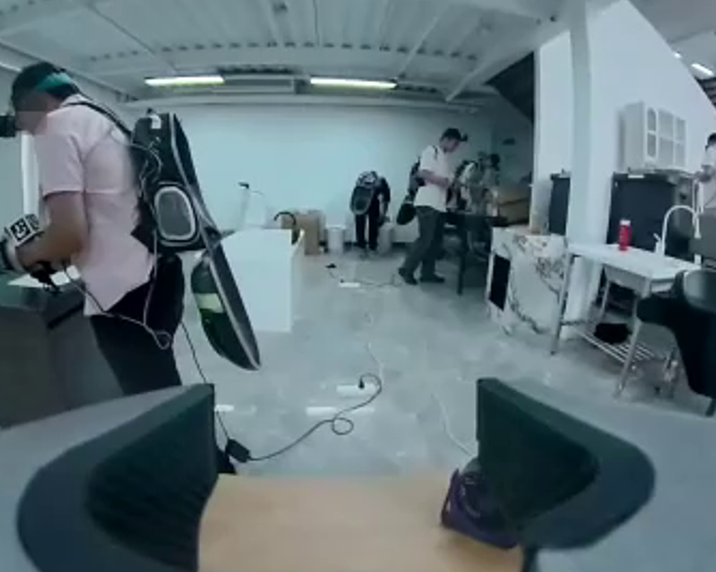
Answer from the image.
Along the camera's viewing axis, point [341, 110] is 4.45 m out.
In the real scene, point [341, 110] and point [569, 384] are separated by 4.53 m, point to point.
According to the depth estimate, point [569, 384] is 1.77 m from the camera.
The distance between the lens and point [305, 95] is 4.14 m.
